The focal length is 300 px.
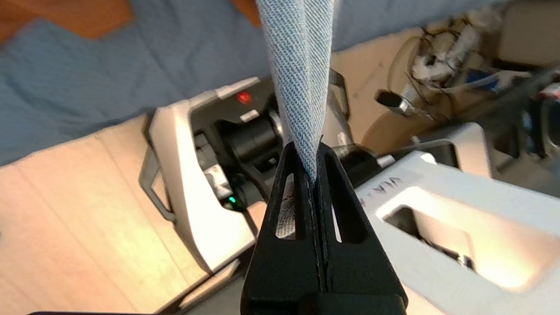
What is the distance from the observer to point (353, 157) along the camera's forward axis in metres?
0.48

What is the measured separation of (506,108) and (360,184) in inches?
9.94

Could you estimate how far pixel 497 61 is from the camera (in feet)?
4.10

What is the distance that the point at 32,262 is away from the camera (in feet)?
3.01

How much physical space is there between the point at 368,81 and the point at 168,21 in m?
1.05

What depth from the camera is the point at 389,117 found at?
4.316 ft

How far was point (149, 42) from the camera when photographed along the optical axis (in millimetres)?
289

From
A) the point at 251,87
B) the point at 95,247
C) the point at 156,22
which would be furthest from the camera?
the point at 95,247

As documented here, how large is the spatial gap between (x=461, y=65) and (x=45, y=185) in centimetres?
163.3

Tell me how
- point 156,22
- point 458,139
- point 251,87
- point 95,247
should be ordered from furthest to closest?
point 95,247, point 251,87, point 458,139, point 156,22

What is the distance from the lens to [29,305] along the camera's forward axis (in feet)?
3.13

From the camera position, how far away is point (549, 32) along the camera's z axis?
1.03 meters

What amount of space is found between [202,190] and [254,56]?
51.0 centimetres

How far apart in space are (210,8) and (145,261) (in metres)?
1.06

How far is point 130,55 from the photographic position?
11.35 inches

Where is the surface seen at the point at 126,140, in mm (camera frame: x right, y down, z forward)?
(-474, -51, 927)

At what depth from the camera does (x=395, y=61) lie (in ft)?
4.04

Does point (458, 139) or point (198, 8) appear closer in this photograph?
point (198, 8)

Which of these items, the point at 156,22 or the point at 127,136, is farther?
the point at 127,136

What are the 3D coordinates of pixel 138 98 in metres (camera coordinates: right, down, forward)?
(-0.153, -0.065, 0.327)

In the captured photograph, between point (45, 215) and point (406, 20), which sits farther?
point (45, 215)

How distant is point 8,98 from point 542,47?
147.8 cm

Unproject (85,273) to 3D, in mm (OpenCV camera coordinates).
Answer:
(-660, 394, 1014)
